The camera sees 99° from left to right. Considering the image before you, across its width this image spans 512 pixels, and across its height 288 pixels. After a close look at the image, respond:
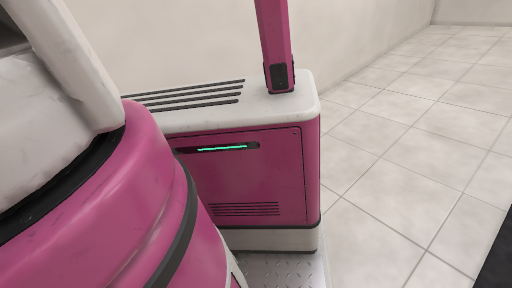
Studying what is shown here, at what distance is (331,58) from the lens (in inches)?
65.20

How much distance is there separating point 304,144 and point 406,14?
2562 mm

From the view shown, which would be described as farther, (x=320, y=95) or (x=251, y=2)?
(x=320, y=95)

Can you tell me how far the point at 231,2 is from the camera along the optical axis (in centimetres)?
102.1

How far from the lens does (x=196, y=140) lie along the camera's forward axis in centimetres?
36.0

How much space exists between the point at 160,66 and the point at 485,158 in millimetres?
1526

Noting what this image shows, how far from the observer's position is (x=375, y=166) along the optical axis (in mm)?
1096

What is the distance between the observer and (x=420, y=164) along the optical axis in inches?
41.57

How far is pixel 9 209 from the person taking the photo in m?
0.115

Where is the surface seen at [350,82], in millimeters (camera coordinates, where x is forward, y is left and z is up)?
(1821, -784, 510)

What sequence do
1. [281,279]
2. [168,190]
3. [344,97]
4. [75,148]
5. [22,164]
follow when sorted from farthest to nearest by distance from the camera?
1. [344,97]
2. [281,279]
3. [168,190]
4. [75,148]
5. [22,164]

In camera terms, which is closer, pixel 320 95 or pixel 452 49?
pixel 320 95

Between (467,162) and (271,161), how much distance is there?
115.1 centimetres

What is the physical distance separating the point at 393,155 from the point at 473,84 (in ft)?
3.143

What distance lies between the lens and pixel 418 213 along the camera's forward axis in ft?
2.870

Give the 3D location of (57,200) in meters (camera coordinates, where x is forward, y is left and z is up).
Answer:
(0.118, 0.107, -0.030)

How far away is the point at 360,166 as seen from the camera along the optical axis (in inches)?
43.84

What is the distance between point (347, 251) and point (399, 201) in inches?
13.01

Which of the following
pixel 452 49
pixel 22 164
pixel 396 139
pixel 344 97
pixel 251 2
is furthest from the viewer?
pixel 452 49

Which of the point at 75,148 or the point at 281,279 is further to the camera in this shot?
the point at 281,279

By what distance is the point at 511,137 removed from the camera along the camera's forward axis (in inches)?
42.58

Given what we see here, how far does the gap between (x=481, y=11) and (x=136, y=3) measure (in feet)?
10.263

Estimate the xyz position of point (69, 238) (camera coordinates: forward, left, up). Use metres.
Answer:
(0.106, 0.090, -0.046)
